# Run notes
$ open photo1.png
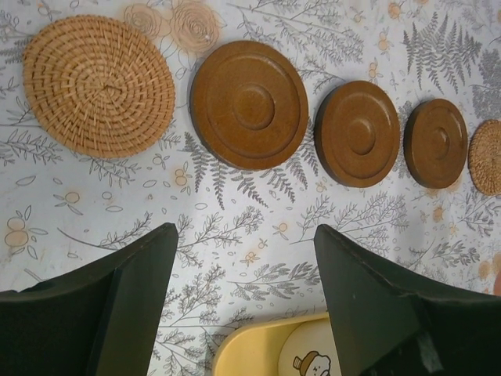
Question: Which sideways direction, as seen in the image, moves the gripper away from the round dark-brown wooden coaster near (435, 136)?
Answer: Left.

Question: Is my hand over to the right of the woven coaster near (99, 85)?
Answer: Yes.

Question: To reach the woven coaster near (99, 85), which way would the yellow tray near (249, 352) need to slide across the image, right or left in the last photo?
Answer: Left.

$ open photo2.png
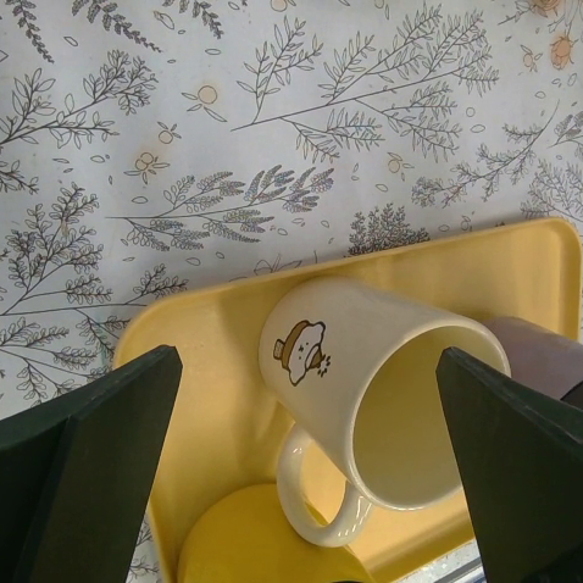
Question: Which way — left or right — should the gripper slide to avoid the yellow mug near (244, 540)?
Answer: Right.

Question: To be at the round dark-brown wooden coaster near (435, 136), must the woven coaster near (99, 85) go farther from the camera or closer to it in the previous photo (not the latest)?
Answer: Farther.

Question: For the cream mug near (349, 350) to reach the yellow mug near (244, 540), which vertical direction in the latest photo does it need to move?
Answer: Down.

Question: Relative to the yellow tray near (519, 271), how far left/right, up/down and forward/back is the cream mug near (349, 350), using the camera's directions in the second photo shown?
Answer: Left: 0.125 m, down: 0.038 m, back: 0.141 m.

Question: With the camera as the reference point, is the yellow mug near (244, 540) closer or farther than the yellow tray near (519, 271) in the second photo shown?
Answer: Closer.

